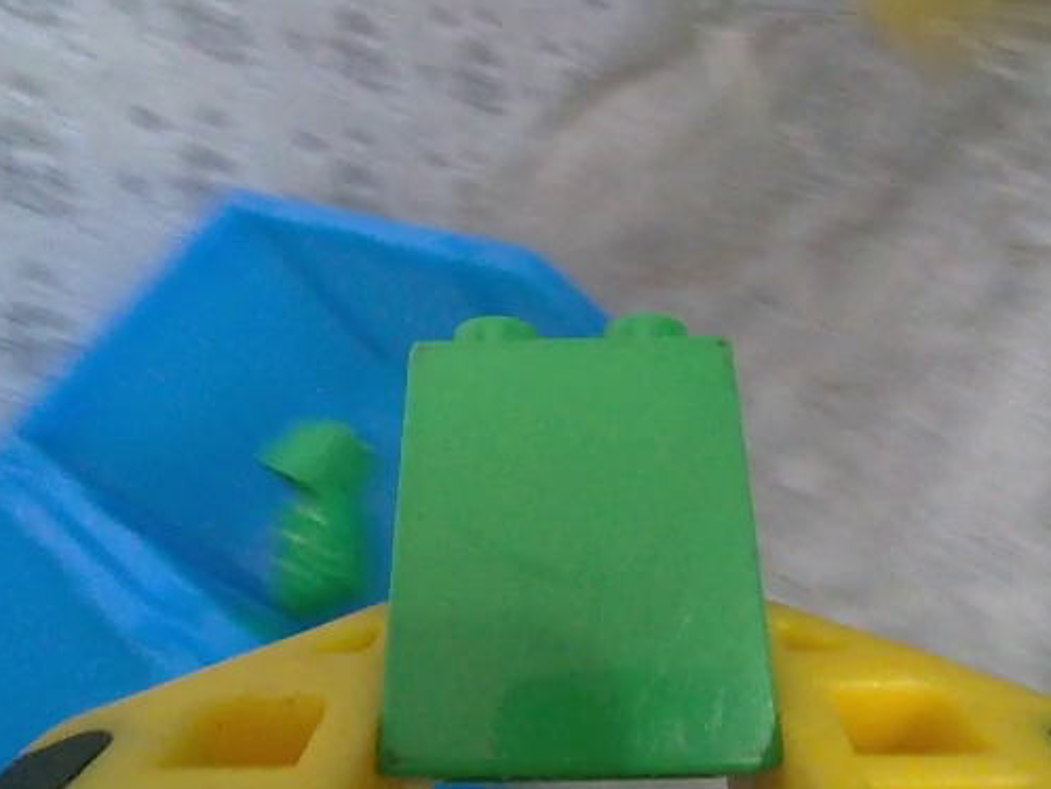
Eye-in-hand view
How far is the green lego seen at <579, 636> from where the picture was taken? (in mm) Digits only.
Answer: 70
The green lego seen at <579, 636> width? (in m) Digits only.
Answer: 0.032
